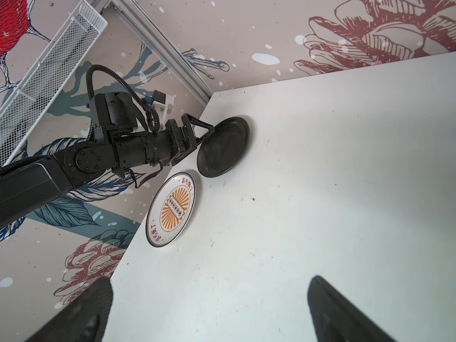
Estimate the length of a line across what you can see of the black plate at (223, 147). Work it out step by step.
Physical span ≈ 15.1 cm
Edges: (201, 173), (246, 121)
Span in pixels = √((246 - 201)² + (173 - 121)²) = 69 px
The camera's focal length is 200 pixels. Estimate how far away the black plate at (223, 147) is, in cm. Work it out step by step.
Depth = focal length × physical span / span in pixels = 200 × 15.1 / 69 = 43.8 cm
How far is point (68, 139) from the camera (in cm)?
50.4
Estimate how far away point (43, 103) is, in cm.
42.7
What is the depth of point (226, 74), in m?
0.557
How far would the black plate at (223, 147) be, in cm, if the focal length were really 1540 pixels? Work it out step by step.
Depth = focal length × physical span / span in pixels = 1540 × 15.1 / 69 = 337.0 cm
